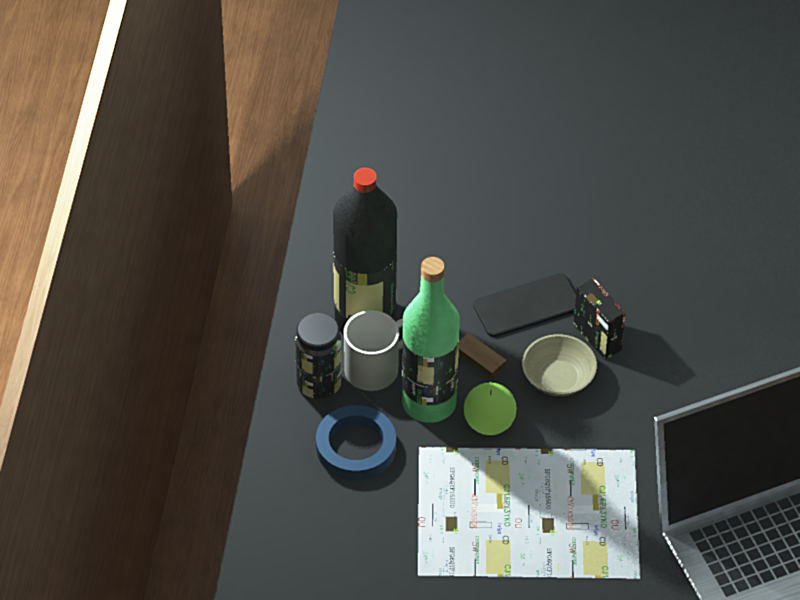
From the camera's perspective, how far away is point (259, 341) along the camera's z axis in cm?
532.6

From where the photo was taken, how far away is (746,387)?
4095 mm

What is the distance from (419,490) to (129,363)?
585 millimetres

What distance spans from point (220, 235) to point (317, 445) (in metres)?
1.21

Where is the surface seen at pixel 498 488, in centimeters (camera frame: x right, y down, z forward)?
(13.5, 25.8, 424.0)

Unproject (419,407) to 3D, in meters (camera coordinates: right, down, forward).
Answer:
(0.027, 0.149, 4.285)

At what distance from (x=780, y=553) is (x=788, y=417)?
18.3 cm

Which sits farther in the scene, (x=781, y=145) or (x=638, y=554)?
(x=781, y=145)

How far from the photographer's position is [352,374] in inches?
170.42

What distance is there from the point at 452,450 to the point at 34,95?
66.15 inches

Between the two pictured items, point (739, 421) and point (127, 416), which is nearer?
point (739, 421)

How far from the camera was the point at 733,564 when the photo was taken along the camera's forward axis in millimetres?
4151

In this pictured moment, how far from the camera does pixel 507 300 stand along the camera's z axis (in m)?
4.43

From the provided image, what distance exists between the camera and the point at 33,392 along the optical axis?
153.33 inches

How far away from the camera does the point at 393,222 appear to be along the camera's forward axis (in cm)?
422.5

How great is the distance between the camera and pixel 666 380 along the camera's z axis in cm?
435.6

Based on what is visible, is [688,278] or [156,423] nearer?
[688,278]

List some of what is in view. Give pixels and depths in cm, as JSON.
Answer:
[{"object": "mug", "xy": [371, 350], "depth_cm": 438.0}, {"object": "block", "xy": [481, 356], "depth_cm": 436.0}]
